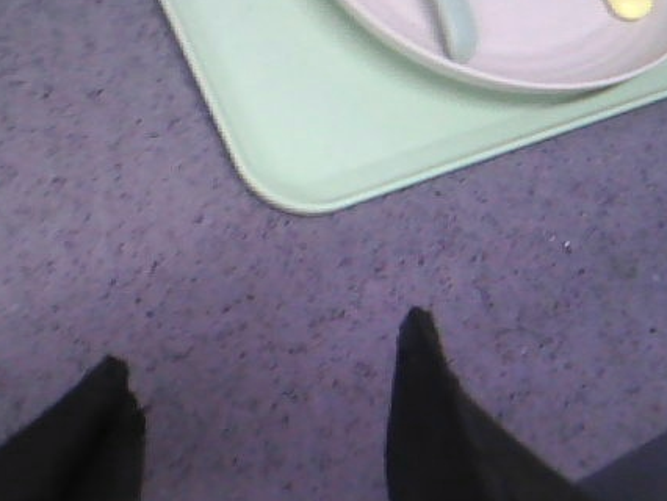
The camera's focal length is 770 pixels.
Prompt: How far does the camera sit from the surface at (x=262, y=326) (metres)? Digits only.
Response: 0.313

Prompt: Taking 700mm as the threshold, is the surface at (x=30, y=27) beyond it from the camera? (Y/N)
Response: N

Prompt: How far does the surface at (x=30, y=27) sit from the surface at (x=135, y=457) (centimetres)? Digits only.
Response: 27.3

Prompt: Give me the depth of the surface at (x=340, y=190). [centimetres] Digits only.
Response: 33.4

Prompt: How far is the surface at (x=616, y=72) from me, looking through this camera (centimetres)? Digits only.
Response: 36.7

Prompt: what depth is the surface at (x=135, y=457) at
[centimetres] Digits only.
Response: 11.7

